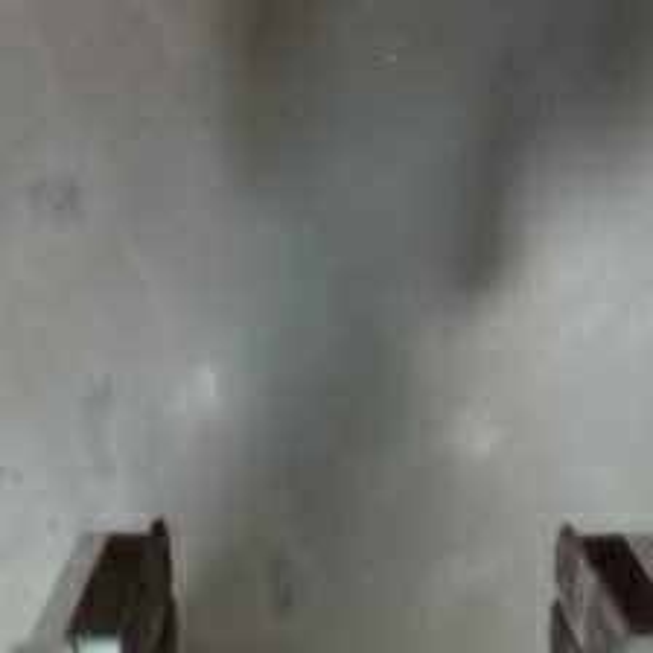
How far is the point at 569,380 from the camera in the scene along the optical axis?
111mm

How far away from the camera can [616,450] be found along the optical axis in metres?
0.116

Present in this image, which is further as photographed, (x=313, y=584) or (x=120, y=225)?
(x=313, y=584)

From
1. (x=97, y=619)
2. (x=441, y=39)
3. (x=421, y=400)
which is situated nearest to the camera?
(x=97, y=619)

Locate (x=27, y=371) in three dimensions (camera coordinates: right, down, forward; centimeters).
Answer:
(-8.1, 0.8, 12.3)

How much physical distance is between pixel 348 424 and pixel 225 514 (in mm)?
40

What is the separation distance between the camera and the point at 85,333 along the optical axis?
0.119 meters

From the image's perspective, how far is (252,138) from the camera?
102 millimetres

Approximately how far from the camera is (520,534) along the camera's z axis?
0.125 m

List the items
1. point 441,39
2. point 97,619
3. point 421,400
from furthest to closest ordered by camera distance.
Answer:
point 421,400
point 441,39
point 97,619

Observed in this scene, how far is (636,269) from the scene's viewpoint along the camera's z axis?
0.103 metres

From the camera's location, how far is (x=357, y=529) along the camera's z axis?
12.9 centimetres

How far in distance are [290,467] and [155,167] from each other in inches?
2.16

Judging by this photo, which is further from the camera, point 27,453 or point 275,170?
point 27,453

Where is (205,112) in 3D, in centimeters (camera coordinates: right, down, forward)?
(-2.8, -2.6, 10.1)

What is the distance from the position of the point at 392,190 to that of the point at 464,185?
16 mm

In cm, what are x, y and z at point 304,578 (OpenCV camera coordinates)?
(-0.8, 4.3, 13.6)

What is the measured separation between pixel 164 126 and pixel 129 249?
0.067 ft

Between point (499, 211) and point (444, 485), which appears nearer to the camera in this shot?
point (499, 211)

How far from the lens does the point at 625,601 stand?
68 mm

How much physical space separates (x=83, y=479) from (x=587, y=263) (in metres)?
0.135

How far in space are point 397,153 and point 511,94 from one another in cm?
2.4

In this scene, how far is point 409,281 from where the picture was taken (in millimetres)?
108
